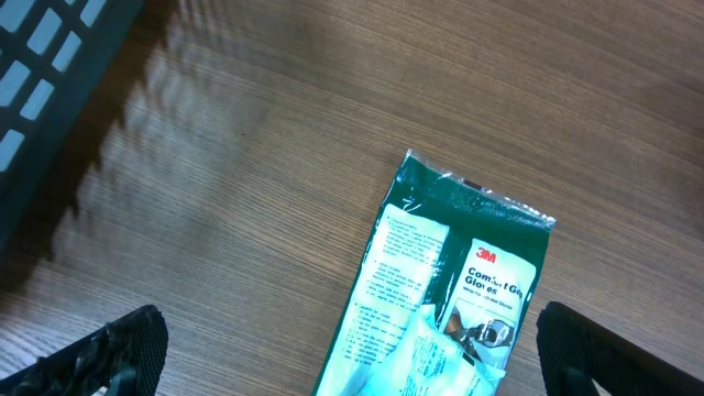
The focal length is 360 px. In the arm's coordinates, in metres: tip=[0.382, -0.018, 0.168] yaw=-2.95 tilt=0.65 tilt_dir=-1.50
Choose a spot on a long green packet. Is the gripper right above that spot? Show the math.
Long green packet: pixel (453, 257)
Where the gripper would land: (330, 288)
Gap right in the picture ≈ 0.092 m
Gap up in the picture ≈ 0.023 m
Picture right, in the arm's axes = (cos(yaw), sin(yaw)) = (cos(-2.95), sin(-2.95)) = (-0.982, -0.190)
Picture up, in the arm's axes = (-sin(yaw), cos(yaw)) = (0.190, -0.982)
Move = gap right * picture right + gap up * picture up = 0.092 * (-0.982, -0.190) + 0.023 * (0.190, -0.982) = (-0.086, -0.040) m
New position = tip + move = (0.382, -0.018) + (-0.086, -0.040) = (0.296, -0.058) m
Length of the move = sqrt((-0.086)^2 + (-0.040)^2) = 0.095 m
Lined up (within 0.02 m)? 0.095 >= 0.02, so no
